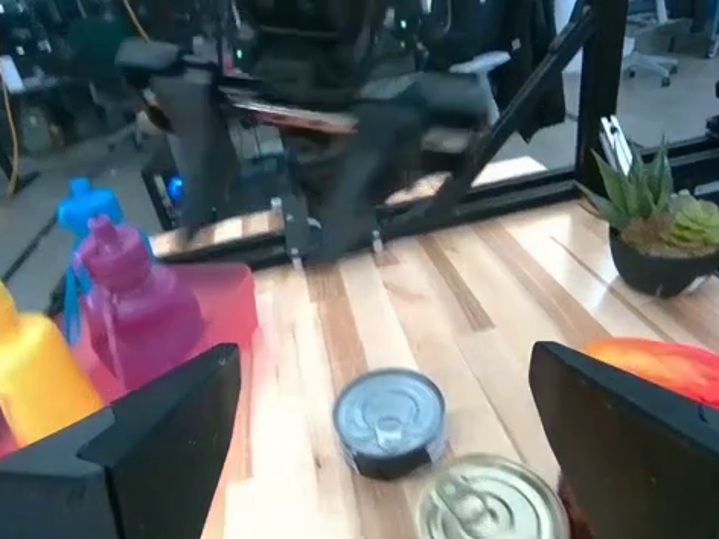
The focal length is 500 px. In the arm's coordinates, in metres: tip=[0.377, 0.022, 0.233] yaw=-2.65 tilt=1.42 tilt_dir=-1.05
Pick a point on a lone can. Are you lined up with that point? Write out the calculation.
Lone can: at (389, 419)
Where the gripper would land if lowered vertically: below the image
Offset right in the image ≈ -0.020 m
Offset up in the image ≈ 0.184 m
Image right, in the arm's axes = (cos(yaw), sin(yaw)) = (cos(-2.65), sin(-2.65)) = (-0.882, -0.472)
Image up, in the arm's axes = (-sin(yaw), cos(yaw)) = (0.472, -0.882)
Move = offset right × image right + offset up × image up = -0.020 × (-0.882, -0.472) + 0.184 × (0.472, -0.882) = (0.104, -0.153) m
New position = tip + move = (0.377, 0.022) + (0.104, -0.153) = (0.481, -0.131) m
Distance to move = √(0.104² + (-0.153)²) = 0.185 m
Lined up (within 0.02 m)? 0.185 ≥ 0.02, so no
